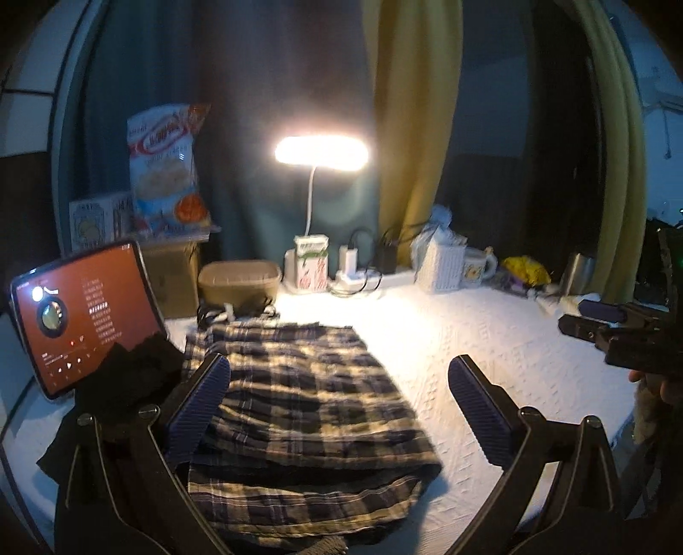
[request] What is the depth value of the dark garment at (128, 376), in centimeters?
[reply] 23.2 centimeters
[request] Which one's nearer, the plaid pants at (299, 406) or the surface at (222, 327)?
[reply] the plaid pants at (299, 406)
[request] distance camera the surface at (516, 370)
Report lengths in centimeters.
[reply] 34.1 centimeters
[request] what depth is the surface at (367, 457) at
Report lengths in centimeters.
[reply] 19.5 centimeters
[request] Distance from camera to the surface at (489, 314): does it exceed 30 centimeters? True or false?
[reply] true
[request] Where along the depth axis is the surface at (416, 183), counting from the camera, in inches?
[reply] 21.9 inches
